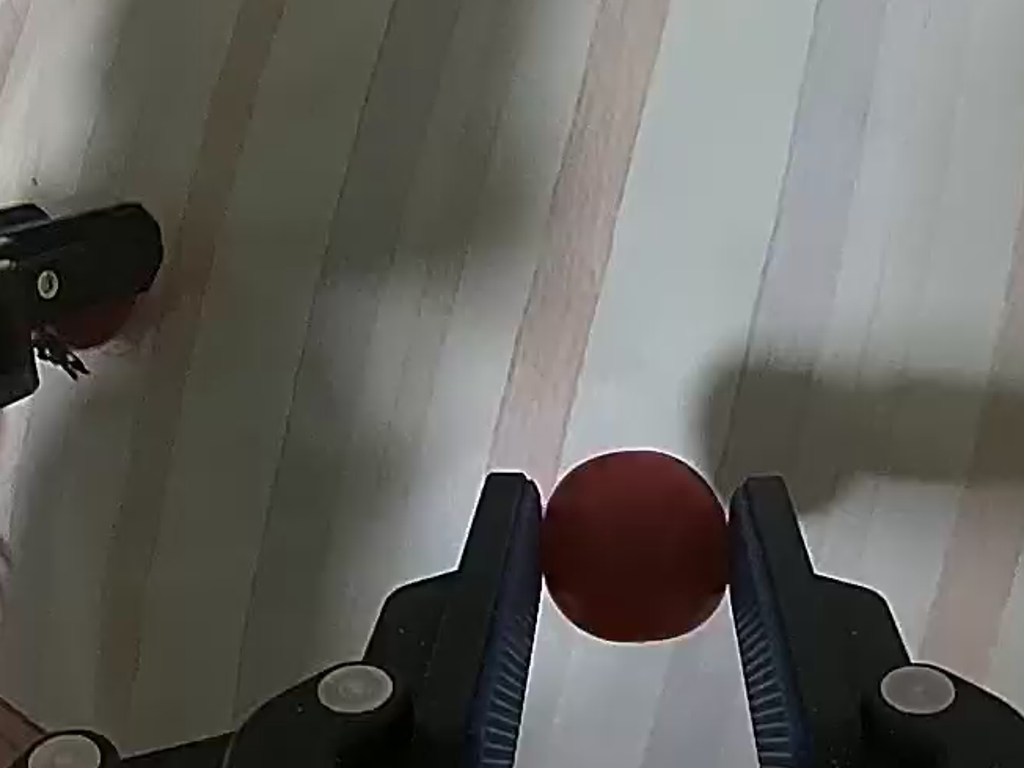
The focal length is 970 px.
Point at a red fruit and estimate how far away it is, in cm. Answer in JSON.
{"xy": [635, 550], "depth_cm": 11.6}
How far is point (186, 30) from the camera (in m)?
0.21
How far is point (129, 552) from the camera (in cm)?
20.0
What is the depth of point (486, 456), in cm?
18.2
